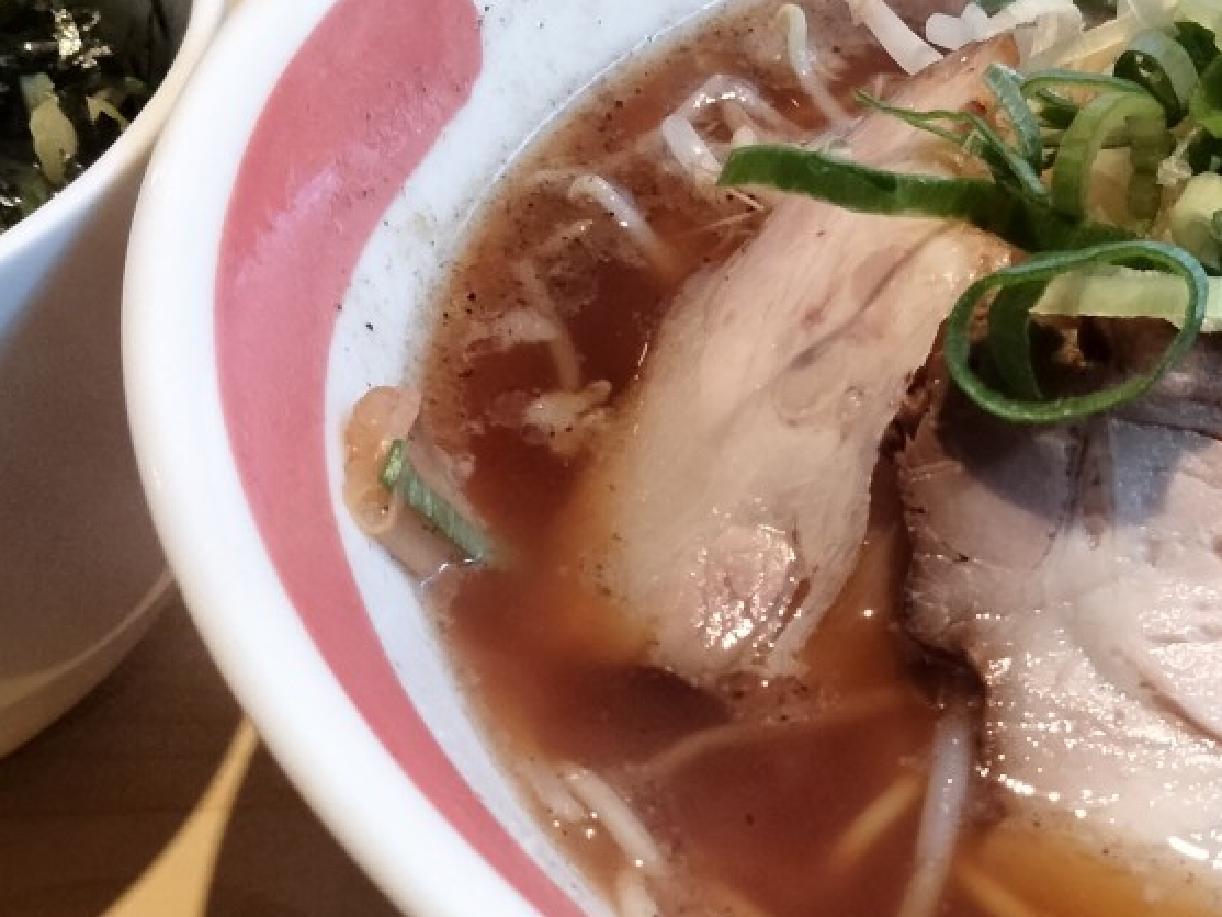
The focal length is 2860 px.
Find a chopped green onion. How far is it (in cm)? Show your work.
Location: (1025, 301)
Opposite edges: (946, 369), (1207, 277)
Span in the image = √((1207 - 946)² + (369 - 277)²) = 277 px
Physical span ≈ 2.5 cm
Distance from the camera = focal length × physical span / span in the image = 2860 × 2.5 / 277 = 25.8 cm
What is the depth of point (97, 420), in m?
0.270
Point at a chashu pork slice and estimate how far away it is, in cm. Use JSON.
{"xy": [1212, 689], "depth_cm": 26.6}
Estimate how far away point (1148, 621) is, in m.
0.269
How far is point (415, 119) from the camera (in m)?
0.296
